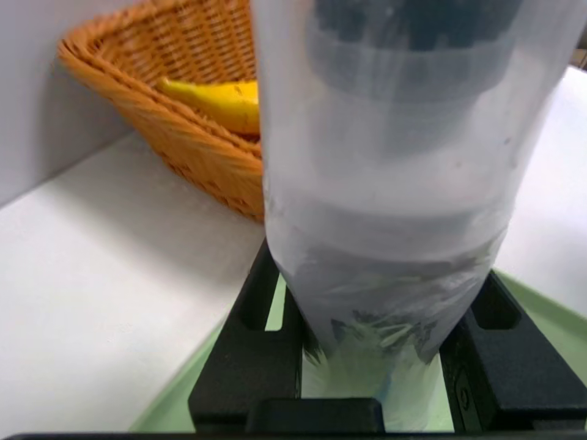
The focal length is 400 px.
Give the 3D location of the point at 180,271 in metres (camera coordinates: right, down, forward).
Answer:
(-0.068, 0.031, 0.246)

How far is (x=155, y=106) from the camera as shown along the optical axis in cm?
20.9

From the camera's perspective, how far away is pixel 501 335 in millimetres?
101

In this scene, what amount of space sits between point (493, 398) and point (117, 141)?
1.009ft

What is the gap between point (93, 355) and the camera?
21.1 cm

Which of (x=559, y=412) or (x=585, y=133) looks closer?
(x=559, y=412)

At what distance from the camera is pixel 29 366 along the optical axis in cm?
20.6

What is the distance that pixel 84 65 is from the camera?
22.3 centimetres

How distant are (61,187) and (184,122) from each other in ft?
0.443

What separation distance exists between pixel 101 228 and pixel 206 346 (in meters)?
0.110

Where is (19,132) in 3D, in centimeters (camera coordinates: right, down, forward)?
(-16.3, -5.2, 25.0)

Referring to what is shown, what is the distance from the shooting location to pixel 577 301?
249mm

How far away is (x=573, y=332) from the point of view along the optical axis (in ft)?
0.763

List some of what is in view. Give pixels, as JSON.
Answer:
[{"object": "bottle", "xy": [389, 153]}]

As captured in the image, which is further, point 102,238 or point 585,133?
point 585,133

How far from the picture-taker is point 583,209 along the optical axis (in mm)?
308

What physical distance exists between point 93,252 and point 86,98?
10.5 centimetres

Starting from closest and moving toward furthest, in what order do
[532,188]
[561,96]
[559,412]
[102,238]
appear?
[559,412] → [102,238] → [532,188] → [561,96]
